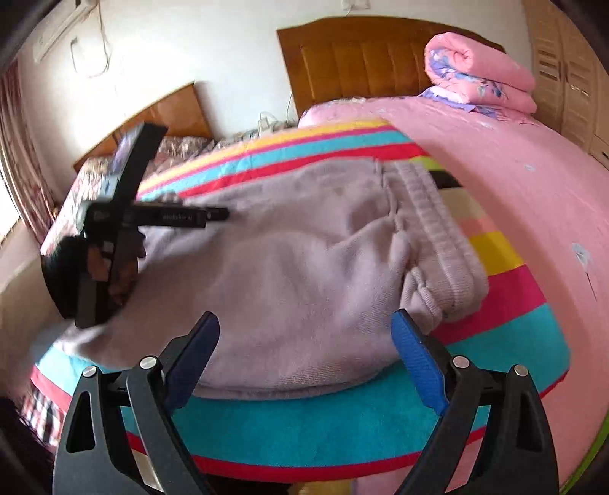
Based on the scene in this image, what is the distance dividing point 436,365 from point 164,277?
0.237 meters

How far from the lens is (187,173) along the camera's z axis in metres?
0.459

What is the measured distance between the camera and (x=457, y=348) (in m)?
0.123

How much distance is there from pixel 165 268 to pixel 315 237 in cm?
16.3

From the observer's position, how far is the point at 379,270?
0.469 feet

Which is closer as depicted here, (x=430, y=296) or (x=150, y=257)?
(x=430, y=296)

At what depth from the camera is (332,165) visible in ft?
0.820

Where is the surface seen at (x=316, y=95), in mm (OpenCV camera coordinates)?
(64, -937, 1190)

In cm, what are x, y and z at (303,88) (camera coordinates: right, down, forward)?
(-1.6, -98.7, 118.4)

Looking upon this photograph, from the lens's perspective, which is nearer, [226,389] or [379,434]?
[379,434]

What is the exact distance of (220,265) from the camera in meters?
0.198

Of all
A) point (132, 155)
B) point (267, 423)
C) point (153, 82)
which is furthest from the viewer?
point (153, 82)

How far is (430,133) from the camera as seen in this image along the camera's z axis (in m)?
0.626

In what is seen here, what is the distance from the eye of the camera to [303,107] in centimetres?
125.4

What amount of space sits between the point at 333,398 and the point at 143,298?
0.200 m

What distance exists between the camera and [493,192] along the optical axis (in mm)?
360

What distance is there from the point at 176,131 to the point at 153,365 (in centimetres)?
178.5
